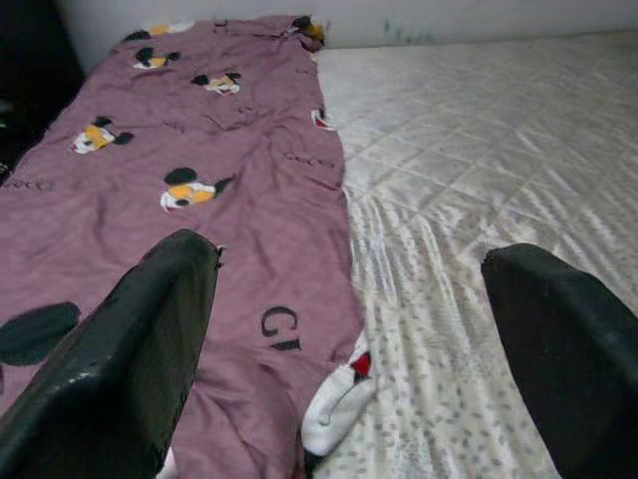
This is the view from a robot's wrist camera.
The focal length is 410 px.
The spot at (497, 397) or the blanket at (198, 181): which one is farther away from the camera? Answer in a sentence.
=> Seen from the camera, of the spot at (497, 397) and the blanket at (198, 181) the further one is the blanket at (198, 181).
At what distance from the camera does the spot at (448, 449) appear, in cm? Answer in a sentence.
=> Along the camera's viewing axis, the spot at (448, 449) is 38.5 centimetres out.
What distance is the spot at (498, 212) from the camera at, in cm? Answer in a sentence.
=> The camera sees the spot at (498, 212) at a depth of 65.1 centimetres.
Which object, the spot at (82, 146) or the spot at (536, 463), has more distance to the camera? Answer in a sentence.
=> Of the spot at (82, 146) and the spot at (536, 463), the one sitting further away is the spot at (82, 146).
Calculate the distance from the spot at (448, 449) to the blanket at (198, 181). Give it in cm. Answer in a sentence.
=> A string stretched from the spot at (448, 449) to the blanket at (198, 181) would measure 56.6 centimetres.
